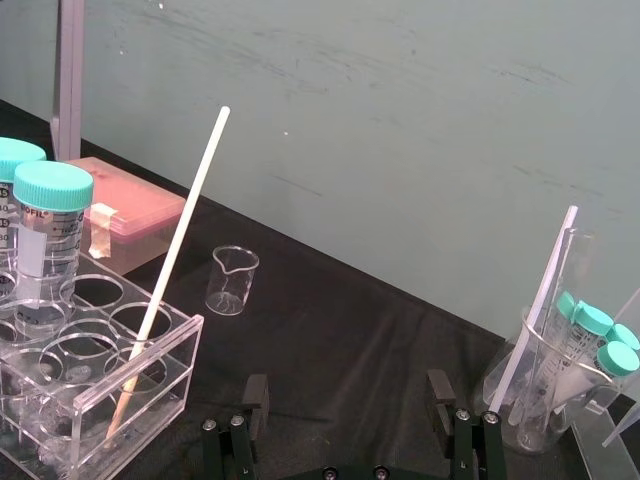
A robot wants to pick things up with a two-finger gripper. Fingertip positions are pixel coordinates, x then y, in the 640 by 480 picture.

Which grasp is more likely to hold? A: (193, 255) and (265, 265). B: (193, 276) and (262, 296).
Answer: B

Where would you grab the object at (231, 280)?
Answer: [[194, 277], [262, 292]]

